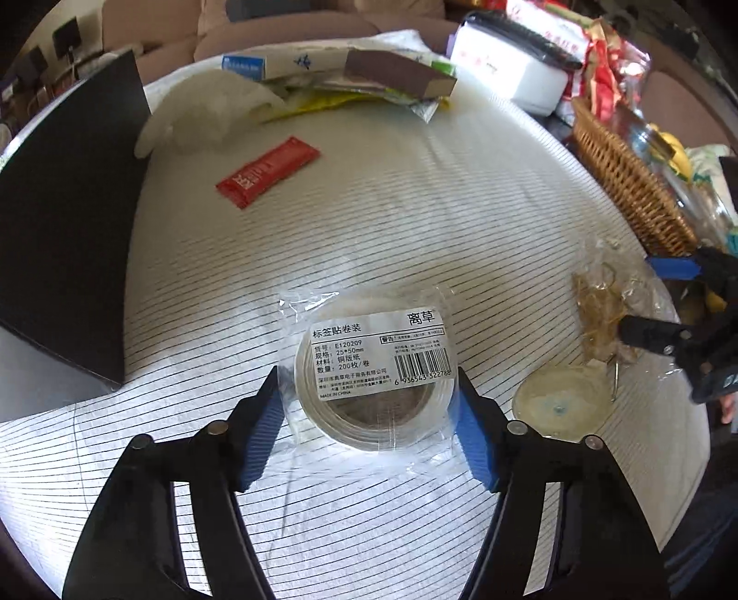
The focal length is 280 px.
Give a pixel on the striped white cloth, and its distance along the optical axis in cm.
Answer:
(415, 208), 18.4 cm

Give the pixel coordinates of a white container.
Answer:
(508, 69)

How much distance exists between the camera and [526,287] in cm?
16.3

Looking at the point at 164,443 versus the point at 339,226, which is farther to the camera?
the point at 339,226

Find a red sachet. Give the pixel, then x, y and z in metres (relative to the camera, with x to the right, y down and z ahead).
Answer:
(268, 172), at (-0.073, -0.092, 0.186)

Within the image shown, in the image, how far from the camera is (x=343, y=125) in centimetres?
22.8

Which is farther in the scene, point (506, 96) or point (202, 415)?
point (506, 96)

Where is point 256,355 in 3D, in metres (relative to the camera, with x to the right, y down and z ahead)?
(-0.055, 0.028, 0.130)

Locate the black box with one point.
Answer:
(69,222)

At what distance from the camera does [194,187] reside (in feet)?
0.593

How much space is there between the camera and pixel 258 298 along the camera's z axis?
144 mm

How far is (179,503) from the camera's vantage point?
0.089 m

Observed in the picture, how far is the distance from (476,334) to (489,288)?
0.107 ft

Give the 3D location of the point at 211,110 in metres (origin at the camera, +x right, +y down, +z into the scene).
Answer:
(-0.122, -0.146, 0.162)

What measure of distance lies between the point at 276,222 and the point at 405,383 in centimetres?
12.7

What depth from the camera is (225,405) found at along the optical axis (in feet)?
0.384

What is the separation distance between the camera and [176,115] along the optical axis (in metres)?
0.160

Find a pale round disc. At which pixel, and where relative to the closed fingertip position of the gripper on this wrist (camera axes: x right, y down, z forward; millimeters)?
[558, 406], offset (104, 24, -10)

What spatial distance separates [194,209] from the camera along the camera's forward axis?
17.0 centimetres

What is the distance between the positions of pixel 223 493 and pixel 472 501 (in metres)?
0.114

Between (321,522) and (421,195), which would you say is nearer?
(321,522)

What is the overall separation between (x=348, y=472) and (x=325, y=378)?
52mm
